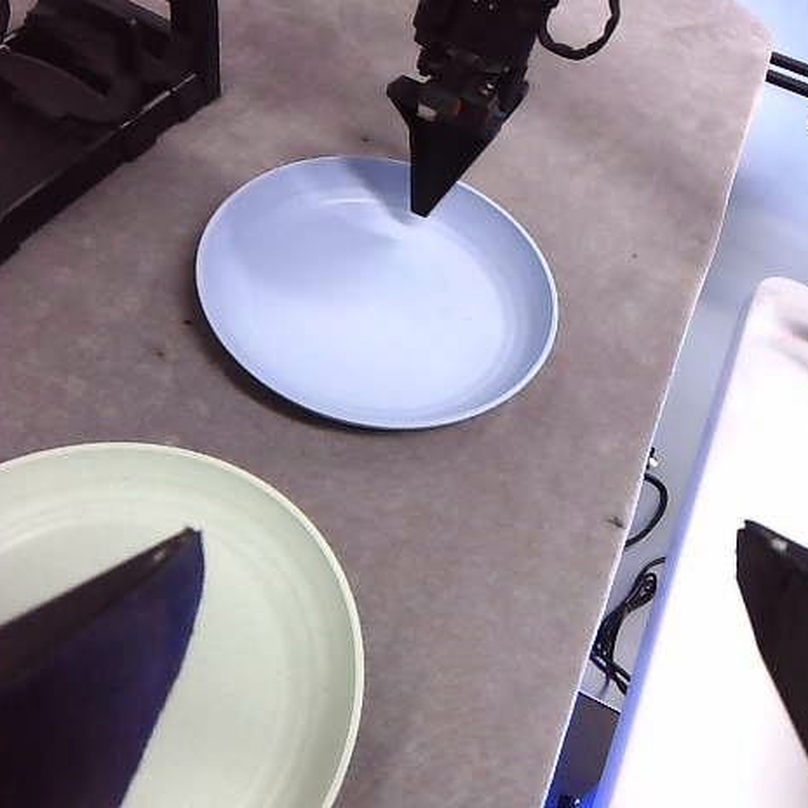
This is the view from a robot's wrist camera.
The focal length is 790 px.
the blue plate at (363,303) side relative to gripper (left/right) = Left.
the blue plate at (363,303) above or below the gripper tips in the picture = Above.
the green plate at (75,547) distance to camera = 33.7 centimeters.
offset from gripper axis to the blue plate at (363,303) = Left 6.3 centimeters and down 4.1 centimeters.
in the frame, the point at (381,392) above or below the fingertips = Above.
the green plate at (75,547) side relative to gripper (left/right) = Left.
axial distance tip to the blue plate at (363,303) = 33.8 centimeters.
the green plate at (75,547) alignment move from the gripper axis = Left 16.9 centimeters and down 10.9 centimeters.
